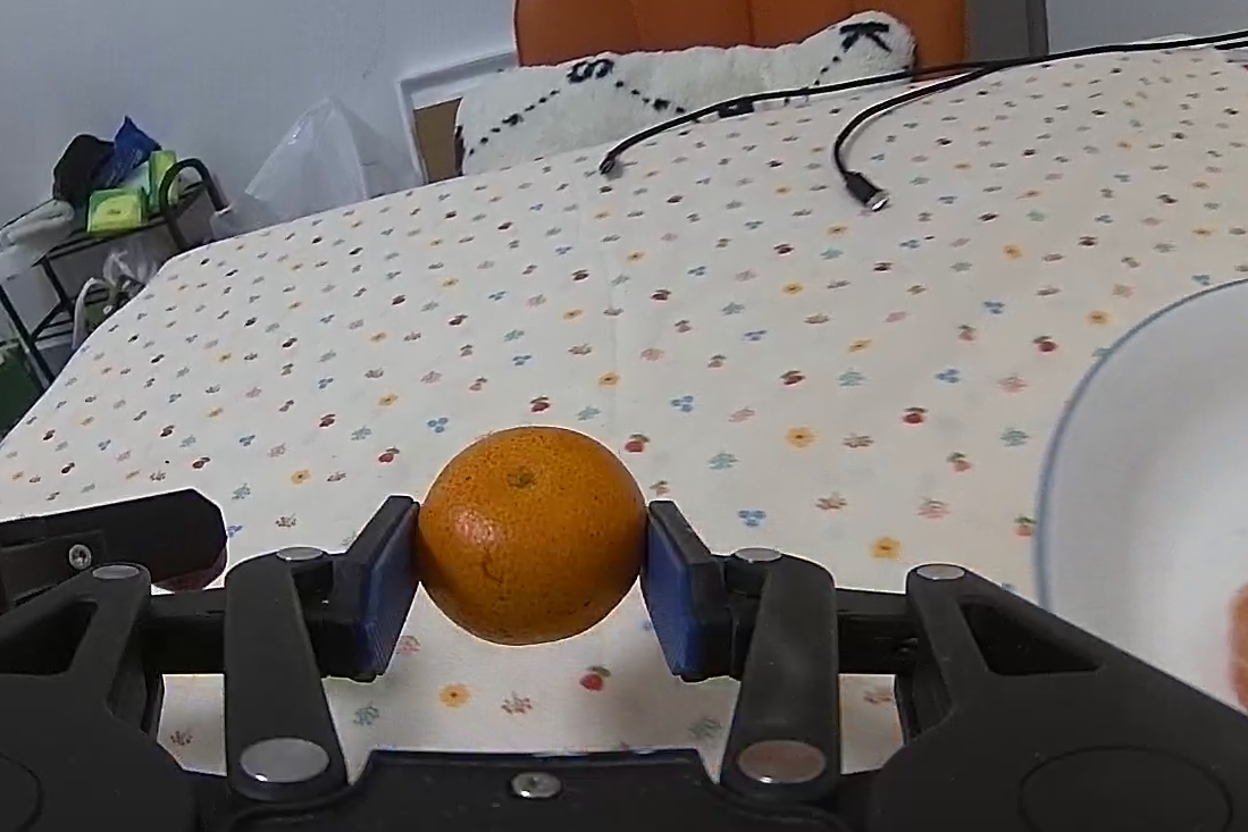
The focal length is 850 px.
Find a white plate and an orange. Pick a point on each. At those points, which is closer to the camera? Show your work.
White plate: pixel (1189, 478), depth ≈ 16.8 cm
Orange: pixel (533, 519), depth ≈ 12.5 cm
Comparison: 12.5 < 16.8
Answer: orange
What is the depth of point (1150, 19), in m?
1.070
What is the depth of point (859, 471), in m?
0.230
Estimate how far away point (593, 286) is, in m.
0.360
